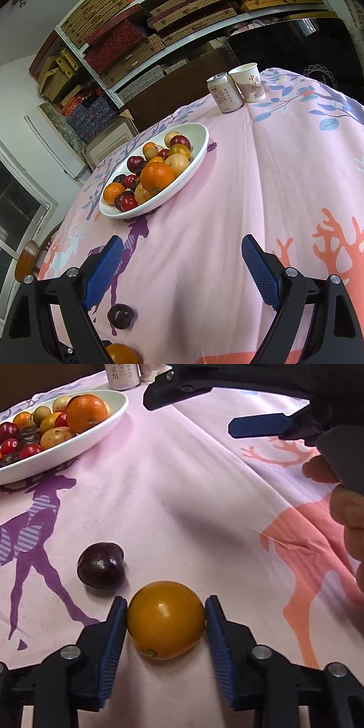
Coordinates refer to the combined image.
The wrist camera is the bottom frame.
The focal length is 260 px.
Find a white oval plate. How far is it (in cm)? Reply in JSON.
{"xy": [101, 429], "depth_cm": 24.9}
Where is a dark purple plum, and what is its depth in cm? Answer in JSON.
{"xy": [100, 565], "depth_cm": 14.4}
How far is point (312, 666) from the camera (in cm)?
10.6
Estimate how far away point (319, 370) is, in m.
0.067
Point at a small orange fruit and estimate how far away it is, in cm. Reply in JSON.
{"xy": [165, 619], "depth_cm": 10.9}
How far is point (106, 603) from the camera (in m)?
0.151
